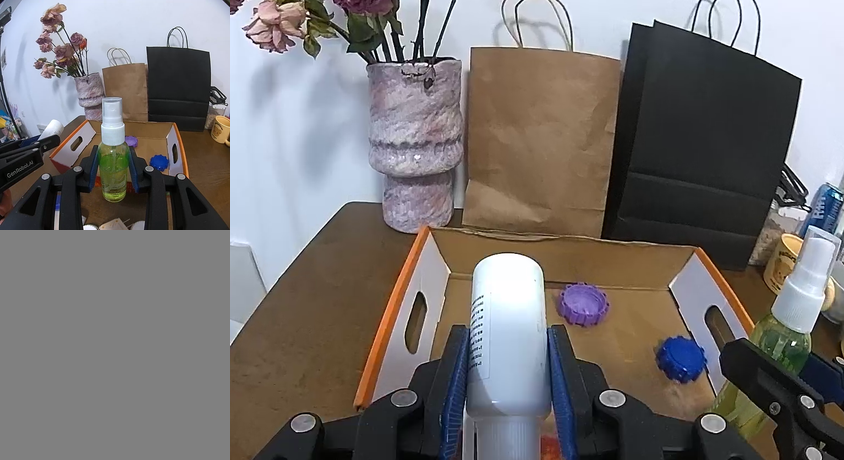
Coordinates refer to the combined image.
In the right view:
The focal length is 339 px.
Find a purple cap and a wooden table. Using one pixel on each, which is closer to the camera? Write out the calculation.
Purple cap: at (584, 304), depth ~ 34.4 cm
Wooden table: at (289, 338), depth ~ 28.9 cm
Compare the depths: 28.9 < 34.4
Closer to the camera: wooden table
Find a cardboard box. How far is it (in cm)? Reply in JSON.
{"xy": [422, 316], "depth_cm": 29.9}
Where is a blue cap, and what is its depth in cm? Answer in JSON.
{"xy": [680, 358], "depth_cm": 29.1}
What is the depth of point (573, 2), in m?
0.379
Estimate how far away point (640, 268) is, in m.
0.385
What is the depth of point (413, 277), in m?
0.296
